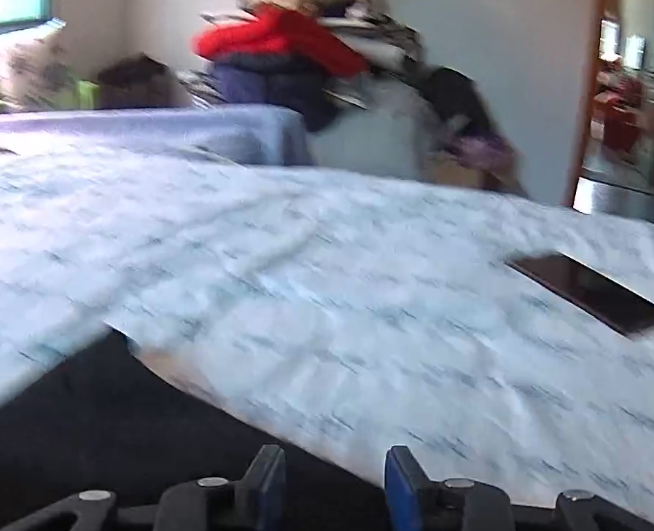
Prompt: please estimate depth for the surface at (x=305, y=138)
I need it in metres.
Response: 1.247

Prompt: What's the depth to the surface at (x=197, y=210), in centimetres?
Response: 65.2

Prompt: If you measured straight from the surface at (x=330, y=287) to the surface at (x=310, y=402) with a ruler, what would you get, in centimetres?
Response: 15.9

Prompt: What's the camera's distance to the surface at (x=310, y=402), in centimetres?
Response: 32.4

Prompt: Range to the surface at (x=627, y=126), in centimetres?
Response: 355.2

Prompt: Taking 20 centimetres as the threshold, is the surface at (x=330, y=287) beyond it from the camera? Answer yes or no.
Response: Yes.

